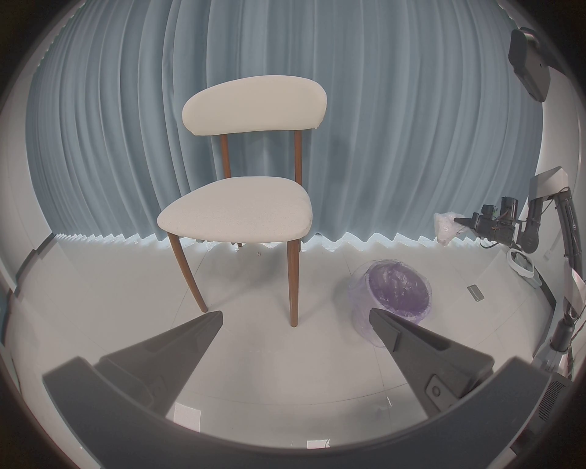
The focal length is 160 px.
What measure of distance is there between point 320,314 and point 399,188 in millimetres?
795

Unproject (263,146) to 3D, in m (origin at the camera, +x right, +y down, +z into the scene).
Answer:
(-0.142, -0.418, 0.675)

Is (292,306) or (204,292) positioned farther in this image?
(204,292)

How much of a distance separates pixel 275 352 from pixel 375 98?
114.7 cm

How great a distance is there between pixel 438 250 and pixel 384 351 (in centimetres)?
87.9

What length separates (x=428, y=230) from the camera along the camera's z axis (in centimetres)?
89.1

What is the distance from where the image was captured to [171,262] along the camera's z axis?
0.896 metres

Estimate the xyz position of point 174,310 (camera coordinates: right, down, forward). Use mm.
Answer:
(-594, 374, 630)

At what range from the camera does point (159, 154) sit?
0.621 metres

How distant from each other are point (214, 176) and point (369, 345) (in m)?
1.041

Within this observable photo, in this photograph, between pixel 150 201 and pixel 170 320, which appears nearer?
pixel 170 320

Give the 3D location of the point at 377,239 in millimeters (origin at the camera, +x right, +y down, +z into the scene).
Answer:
(581, 26, 1024)

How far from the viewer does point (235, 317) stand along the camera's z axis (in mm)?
628

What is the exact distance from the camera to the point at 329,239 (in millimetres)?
1036

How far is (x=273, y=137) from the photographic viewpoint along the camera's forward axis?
642 mm

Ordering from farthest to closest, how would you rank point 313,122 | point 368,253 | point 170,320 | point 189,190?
1. point 368,253
2. point 189,190
3. point 170,320
4. point 313,122

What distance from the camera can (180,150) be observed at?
59.9cm

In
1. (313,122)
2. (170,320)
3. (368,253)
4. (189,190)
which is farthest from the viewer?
(368,253)

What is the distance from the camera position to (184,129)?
0.544 m

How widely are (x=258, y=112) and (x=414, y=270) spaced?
0.800 meters

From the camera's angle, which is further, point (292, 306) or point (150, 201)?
point (150, 201)

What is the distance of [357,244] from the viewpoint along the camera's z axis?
39.59 inches

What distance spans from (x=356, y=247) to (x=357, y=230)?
113 mm
